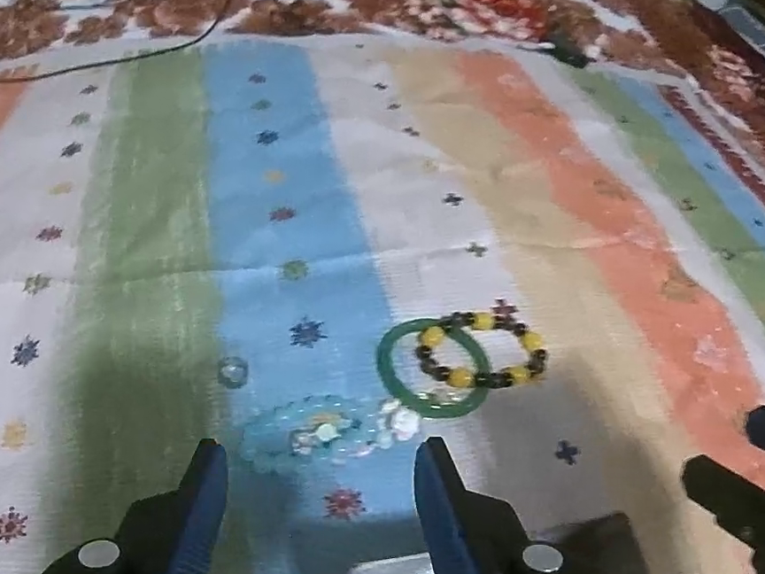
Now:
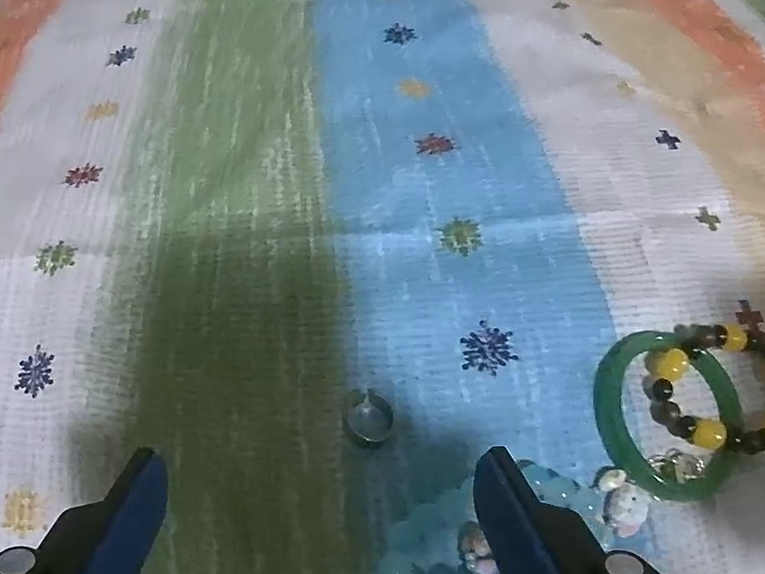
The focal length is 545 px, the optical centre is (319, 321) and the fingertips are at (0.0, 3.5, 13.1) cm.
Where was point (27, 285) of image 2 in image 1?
[17, 301]
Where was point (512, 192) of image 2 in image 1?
[331, 241]
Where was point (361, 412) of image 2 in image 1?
[229, 369]
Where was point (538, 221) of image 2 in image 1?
[347, 258]
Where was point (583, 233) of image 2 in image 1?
[377, 264]
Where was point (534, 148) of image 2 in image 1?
[350, 213]
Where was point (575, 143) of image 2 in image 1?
[381, 208]
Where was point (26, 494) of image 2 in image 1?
[19, 424]
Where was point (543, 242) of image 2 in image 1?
[348, 270]
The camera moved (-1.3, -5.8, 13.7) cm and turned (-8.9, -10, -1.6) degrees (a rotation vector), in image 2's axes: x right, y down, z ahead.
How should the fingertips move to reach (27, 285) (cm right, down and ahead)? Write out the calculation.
Same point in image 1: (17, 301)
Lens distortion: too large to triangulate
Depth: about 23.1 cm
Right of the camera: about -13.8 cm
Down from the camera: about -1.7 cm
From the fingertips = (right, down, depth) - fingertips = (-13.8, -1.7, 23.1) - (0.0, 3.5, 13.1) = (-13.8, -5.2, 10.0) cm
Between the fingers? no
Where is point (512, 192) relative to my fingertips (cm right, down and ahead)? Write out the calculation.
Same point in image 1: (331, 241)
Lens distortion: too large to triangulate
Depth: about 24.9 cm
Right of the camera: about 9.4 cm
Down from the camera: about -6.3 cm
From the fingertips = (right, down, depth) - fingertips = (9.4, -6.3, 24.9) - (0.0, 3.5, 13.1) = (9.4, -9.8, 11.8) cm
Between the fingers? no
